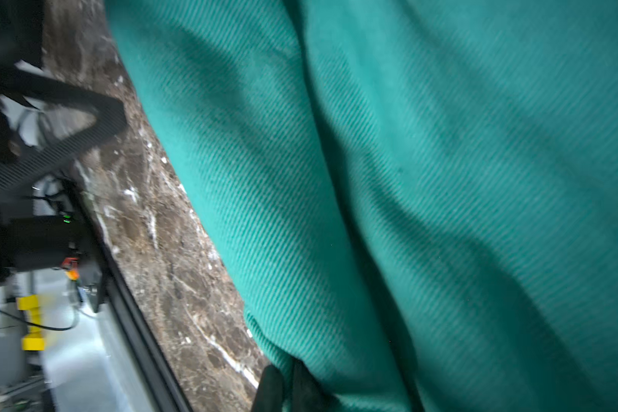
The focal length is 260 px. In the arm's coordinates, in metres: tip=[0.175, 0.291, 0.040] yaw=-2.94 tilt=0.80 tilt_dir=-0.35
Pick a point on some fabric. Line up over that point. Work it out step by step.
Fabric: at (407, 146)
Spot straight below the gripper: (330, 339)
Offset right in the picture: about 0.038 m
Offset up in the picture: about 0.073 m
Picture right, in the arm's axes = (cos(yaw), sin(yaw)) = (cos(-2.94), sin(-2.94)) = (-0.980, -0.200)
Picture up, in the arm's axes = (-sin(yaw), cos(yaw)) = (0.200, -0.980)
Move = offset right * picture right + offset up * picture up = 0.038 * (-0.980, -0.200) + 0.073 * (0.200, -0.980) = (-0.023, -0.079) m
Target = tip + move = (0.175, 0.291) + (-0.023, -0.079) = (0.152, 0.212) m
Distance to move = sqrt((-0.023)^2 + (-0.079)^2) = 0.082 m
Lined up before moving (within 0.02 m)? 0.082 >= 0.02, so no
